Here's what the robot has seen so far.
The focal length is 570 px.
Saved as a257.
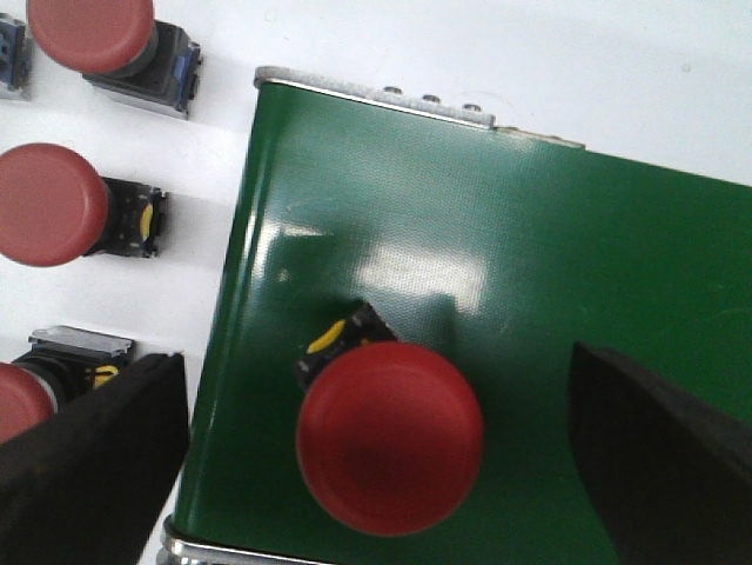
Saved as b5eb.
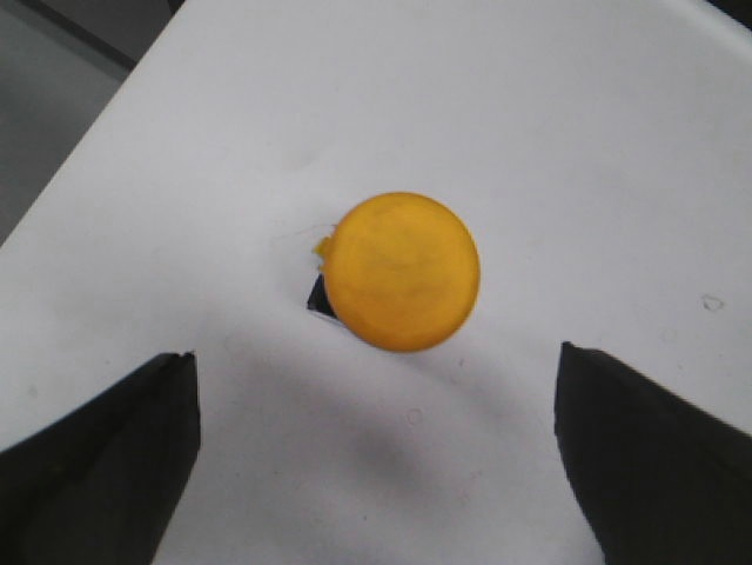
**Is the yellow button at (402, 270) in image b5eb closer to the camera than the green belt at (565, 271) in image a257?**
yes

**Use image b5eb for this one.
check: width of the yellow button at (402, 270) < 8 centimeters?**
yes

